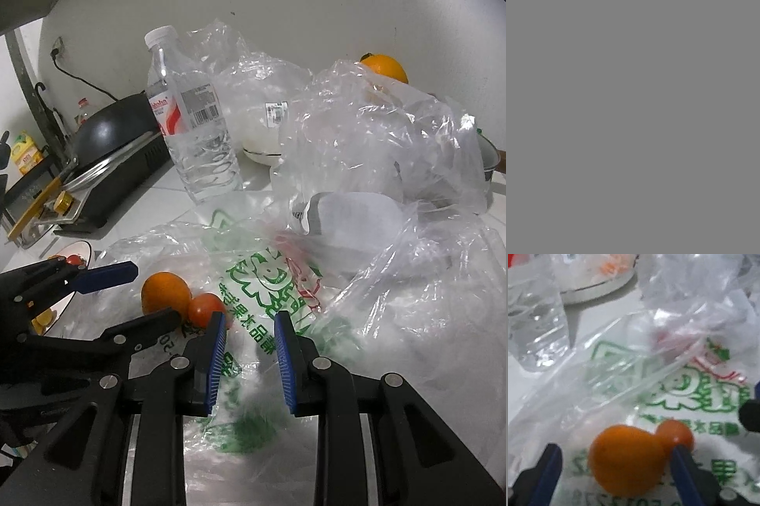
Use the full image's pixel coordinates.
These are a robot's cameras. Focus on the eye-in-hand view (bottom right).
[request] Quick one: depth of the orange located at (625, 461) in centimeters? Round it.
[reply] 11
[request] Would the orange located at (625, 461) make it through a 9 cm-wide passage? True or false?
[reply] True.
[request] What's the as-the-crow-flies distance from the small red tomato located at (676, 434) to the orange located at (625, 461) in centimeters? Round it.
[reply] 4
